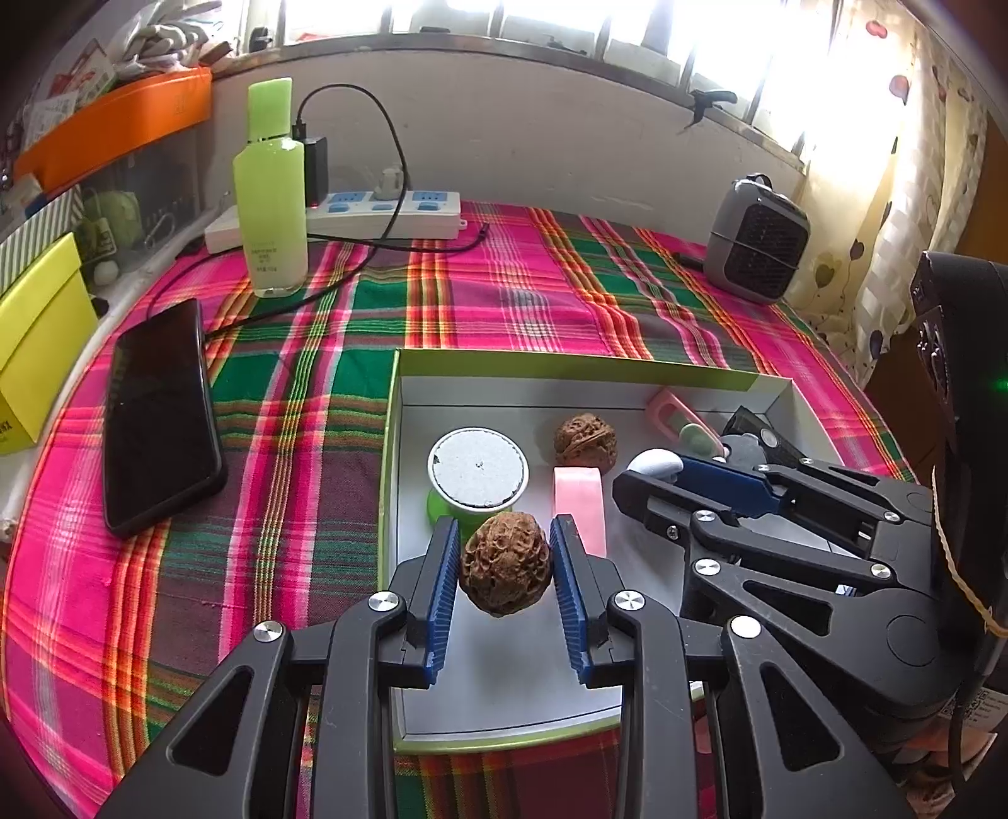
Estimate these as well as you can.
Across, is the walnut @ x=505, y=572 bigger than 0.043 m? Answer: no
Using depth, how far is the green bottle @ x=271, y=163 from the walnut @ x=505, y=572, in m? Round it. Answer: 0.25
